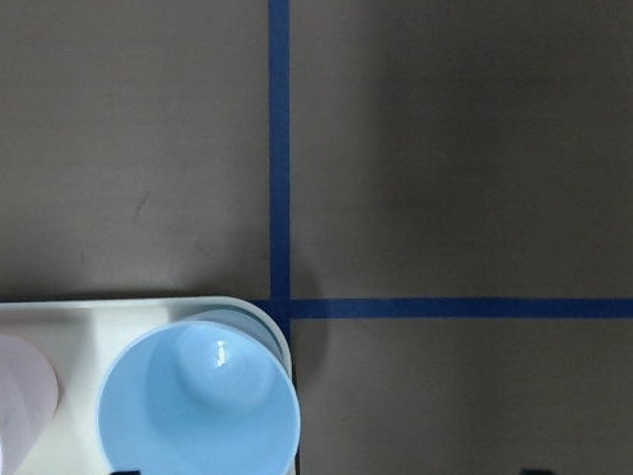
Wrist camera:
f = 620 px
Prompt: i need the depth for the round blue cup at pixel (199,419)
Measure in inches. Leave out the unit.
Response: 11.7

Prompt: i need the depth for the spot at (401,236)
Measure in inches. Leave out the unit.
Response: 12.1

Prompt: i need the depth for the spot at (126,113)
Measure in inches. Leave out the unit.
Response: 11.8

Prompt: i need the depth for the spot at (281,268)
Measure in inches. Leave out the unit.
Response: 12.1

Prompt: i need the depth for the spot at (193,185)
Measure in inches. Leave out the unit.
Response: 12.0

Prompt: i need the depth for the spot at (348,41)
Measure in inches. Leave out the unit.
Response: 11.8

